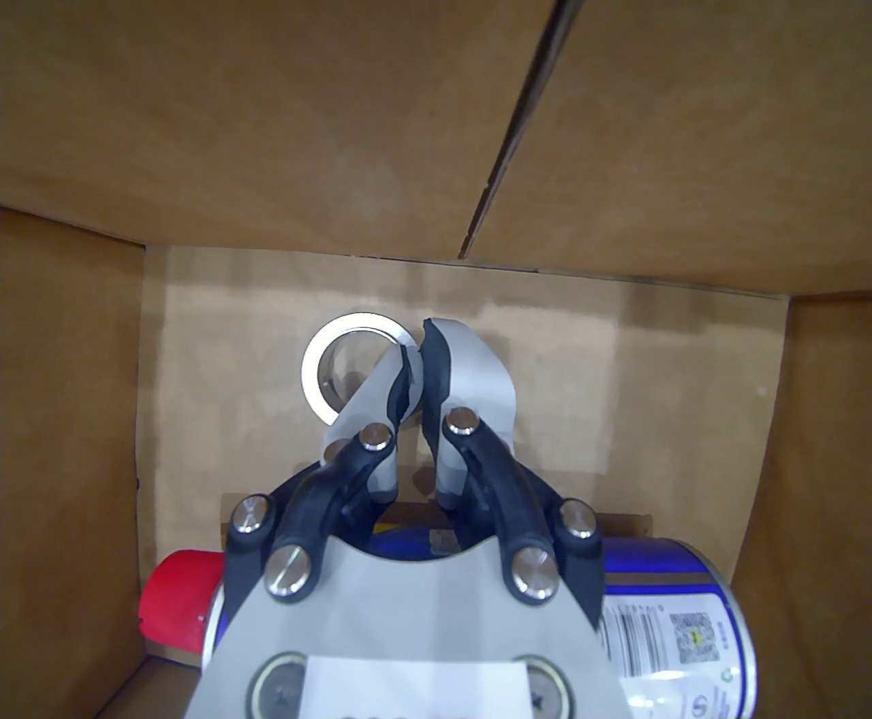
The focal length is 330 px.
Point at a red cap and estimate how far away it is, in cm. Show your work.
Pixel: (172, 600)
Edges: (165, 646), (190, 550)
Span in the image = sqrt((190 - 165)^2 + (646 - 550)^2) = 99 px
True span ≈ 3.2 cm
Distance = focal length * true span / span in the image = 330 * 3.2 / 99 = 10.7 cm
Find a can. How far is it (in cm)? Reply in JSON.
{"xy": [682, 614], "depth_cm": 8.3}
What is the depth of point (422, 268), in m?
0.135
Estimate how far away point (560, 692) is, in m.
0.045
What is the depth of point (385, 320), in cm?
13.5
